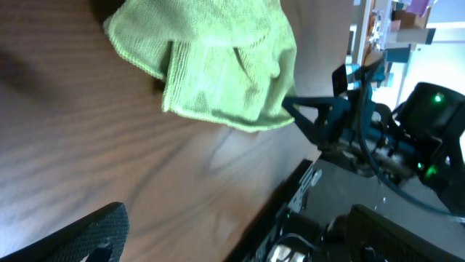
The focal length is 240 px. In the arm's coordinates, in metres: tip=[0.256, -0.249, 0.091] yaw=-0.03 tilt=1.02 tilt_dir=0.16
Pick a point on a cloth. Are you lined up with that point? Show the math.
Cloth: pixel (197, 57)
Going straight down, the gripper lands at: (95, 158)
Gap right in the image ≈ 0.078 m
Gap up in the image ≈ 0.060 m
Image right, in the arm's axes = (cos(yaw), sin(yaw)) = (cos(-0.03), sin(-0.03)) = (1.000, -0.030)
Image up, in the arm's axes = (-sin(yaw), cos(yaw)) = (0.030, 1.000)
Move = gap right · image right + gap up · image up = 0.078 · (1.000, -0.030) + 0.060 · (0.030, 1.000) = (0.080, 0.058) m
New position = tip + move = (0.256, -0.249) + (0.080, 0.058) = (0.336, -0.191) m
Distance to move = √(0.080² + 0.058²) = 0.099 m
Lined up (within 0.02 m)? 0.099 ≥ 0.02, so no
